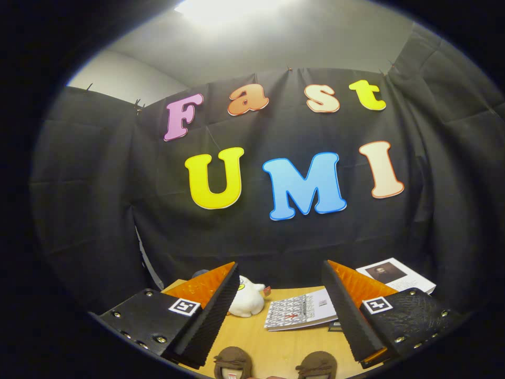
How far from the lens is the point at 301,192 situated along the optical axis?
71.6 cm

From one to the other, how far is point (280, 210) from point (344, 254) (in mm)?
371

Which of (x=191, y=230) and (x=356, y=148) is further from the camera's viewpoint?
(x=191, y=230)

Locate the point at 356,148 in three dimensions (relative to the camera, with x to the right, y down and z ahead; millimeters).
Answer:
(470, -224, 669)

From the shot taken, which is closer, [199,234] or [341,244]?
[341,244]

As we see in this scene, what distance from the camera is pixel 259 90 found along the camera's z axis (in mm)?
852

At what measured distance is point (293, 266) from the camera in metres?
0.70

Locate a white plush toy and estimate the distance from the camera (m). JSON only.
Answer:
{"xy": [248, 298], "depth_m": 0.442}

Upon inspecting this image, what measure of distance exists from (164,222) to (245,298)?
0.71 meters

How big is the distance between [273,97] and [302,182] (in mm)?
557

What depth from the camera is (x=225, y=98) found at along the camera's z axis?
0.90 meters

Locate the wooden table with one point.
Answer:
(277,350)

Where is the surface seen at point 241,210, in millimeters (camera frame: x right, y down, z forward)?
(-54, 109, 793)

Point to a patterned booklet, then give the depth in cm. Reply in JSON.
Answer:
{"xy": [300, 311], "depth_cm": 35.9}

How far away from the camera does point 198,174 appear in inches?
34.31

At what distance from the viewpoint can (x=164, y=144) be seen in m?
0.96

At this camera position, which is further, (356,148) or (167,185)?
(167,185)

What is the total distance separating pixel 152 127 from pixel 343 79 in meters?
1.29

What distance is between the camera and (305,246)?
0.69 metres

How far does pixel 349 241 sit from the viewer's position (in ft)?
2.08
